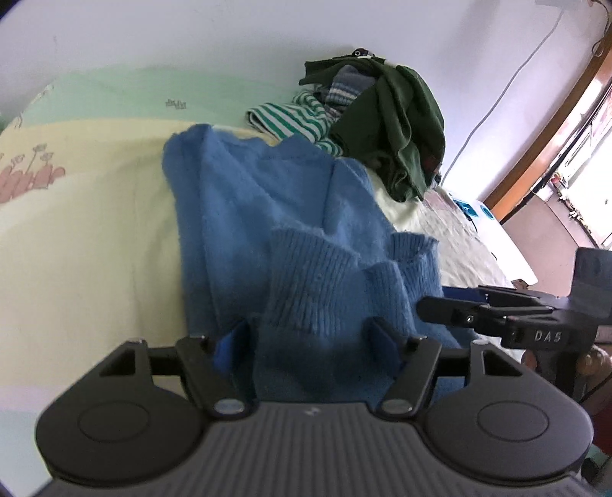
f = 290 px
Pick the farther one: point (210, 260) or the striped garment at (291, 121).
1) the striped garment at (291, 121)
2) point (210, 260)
1) the striped garment at (291, 121)
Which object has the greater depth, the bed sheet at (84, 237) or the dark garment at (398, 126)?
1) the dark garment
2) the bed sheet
1) the dark garment
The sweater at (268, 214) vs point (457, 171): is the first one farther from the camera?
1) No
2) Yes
1) No
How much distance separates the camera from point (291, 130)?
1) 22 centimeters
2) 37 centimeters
2) 37 centimeters
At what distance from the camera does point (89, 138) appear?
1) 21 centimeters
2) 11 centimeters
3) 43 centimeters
1) 21 centimeters
